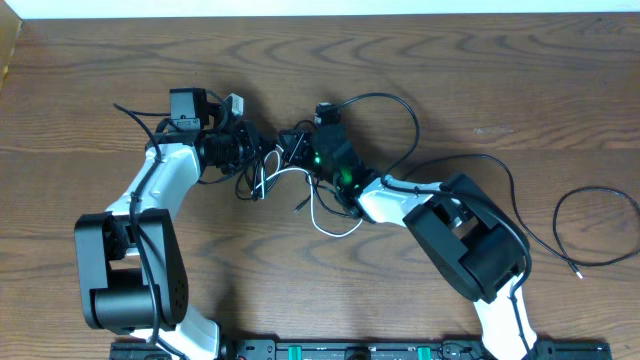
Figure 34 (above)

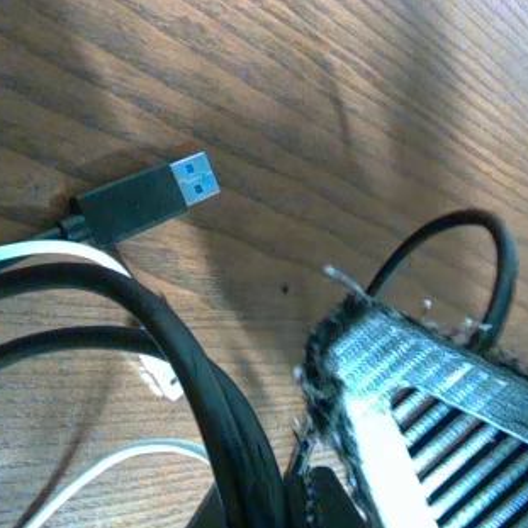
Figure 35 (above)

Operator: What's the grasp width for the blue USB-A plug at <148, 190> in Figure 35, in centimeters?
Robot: It measures about 1.5 centimeters.
